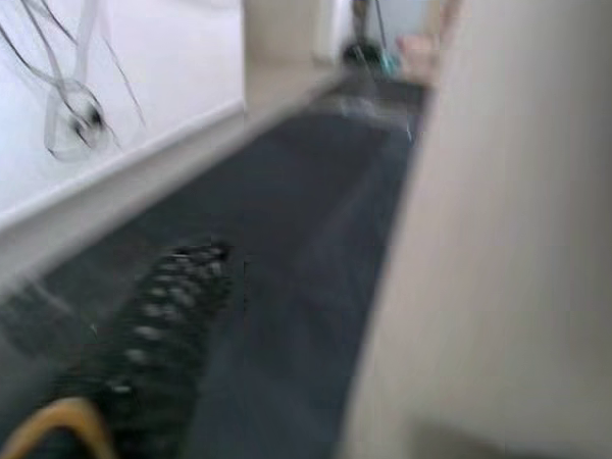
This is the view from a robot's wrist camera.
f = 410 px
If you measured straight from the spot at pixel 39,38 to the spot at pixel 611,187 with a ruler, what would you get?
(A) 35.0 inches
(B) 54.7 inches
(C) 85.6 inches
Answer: (B) 54.7 inches
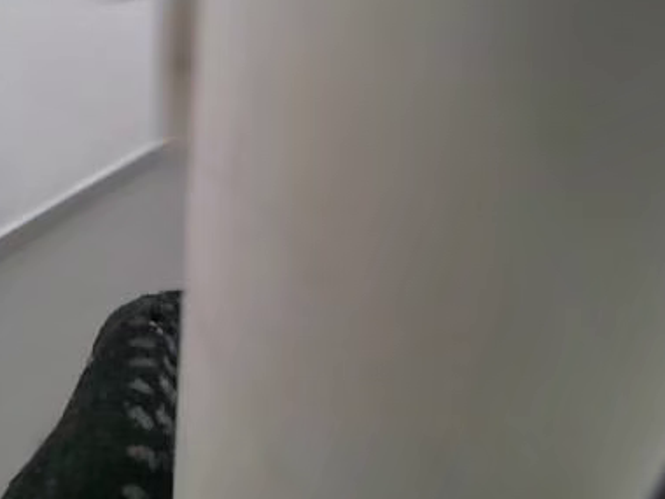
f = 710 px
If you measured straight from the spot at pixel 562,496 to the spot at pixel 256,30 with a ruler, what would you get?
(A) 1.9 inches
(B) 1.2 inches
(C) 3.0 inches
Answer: (A) 1.9 inches
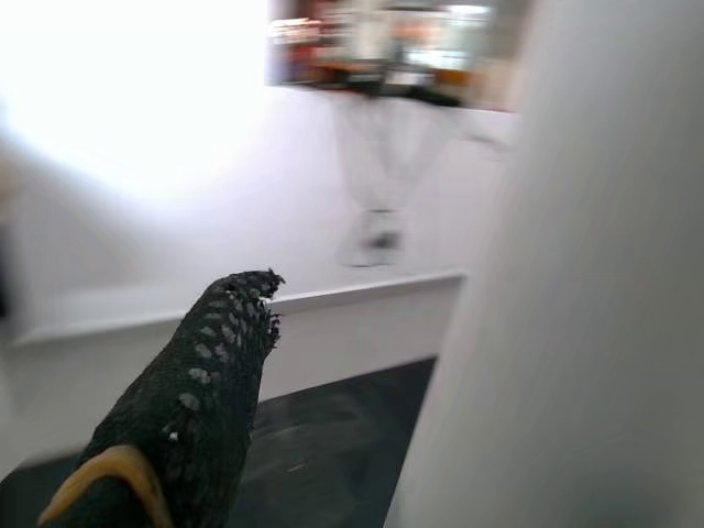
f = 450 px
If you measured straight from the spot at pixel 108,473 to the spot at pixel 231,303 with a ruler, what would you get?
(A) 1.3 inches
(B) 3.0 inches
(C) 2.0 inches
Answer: (A) 1.3 inches
